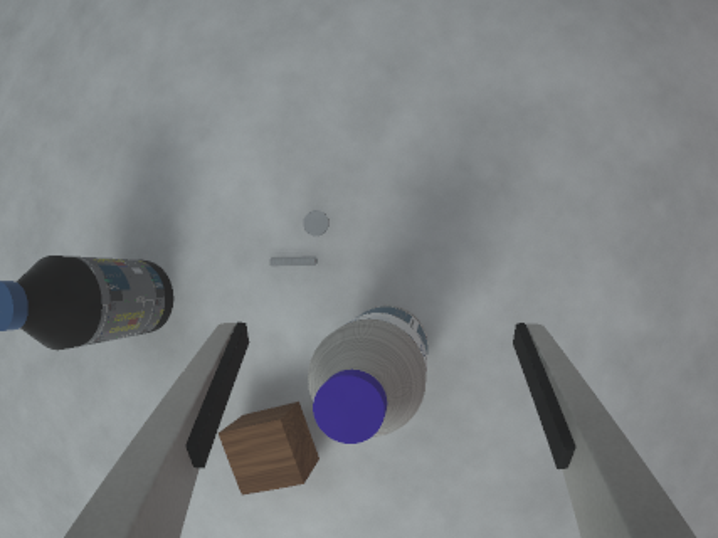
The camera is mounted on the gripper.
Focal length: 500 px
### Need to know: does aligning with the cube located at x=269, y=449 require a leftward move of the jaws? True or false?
True.

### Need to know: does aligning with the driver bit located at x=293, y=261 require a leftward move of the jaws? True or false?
True.

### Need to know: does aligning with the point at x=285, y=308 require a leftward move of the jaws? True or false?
True.

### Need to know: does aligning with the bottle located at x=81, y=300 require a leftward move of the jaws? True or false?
True.

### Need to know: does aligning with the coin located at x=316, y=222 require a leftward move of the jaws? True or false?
True.

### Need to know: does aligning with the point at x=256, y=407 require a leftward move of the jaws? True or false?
True.

